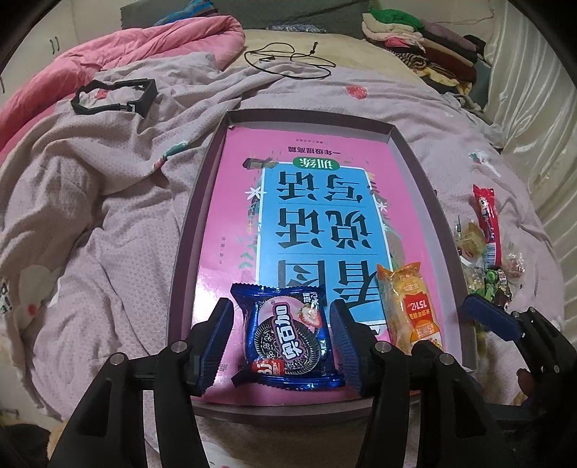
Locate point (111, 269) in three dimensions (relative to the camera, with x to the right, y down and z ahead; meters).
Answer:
(-0.167, 0.022, 0.168)

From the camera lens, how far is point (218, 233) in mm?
184

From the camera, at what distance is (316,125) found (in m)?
0.253

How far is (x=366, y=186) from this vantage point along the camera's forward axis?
21.9 cm

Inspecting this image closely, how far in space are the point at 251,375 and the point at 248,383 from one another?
0.052 feet

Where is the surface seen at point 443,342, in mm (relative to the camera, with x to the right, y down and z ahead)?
(141, 84, 145)

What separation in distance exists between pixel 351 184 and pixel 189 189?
164 millimetres

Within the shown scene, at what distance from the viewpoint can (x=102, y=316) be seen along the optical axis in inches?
5.74

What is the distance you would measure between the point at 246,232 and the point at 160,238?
0.086m

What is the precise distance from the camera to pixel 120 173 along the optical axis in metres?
0.191

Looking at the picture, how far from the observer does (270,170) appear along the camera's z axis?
22.1cm

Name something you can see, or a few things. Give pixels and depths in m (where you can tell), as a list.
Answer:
- pink quilt (152,40)
- rumpled lilac blanket (90,216)
- black cable (289,61)
- shallow grey tray (188,230): 0.160 m
- blue Oreo packet (289,338): 0.126 m

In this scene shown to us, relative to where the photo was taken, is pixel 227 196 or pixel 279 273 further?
pixel 227 196

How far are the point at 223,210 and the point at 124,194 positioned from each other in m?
0.138

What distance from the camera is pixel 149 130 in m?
0.224

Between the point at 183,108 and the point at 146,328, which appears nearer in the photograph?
the point at 146,328

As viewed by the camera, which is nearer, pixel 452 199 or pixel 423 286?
pixel 423 286

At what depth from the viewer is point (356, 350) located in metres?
0.077
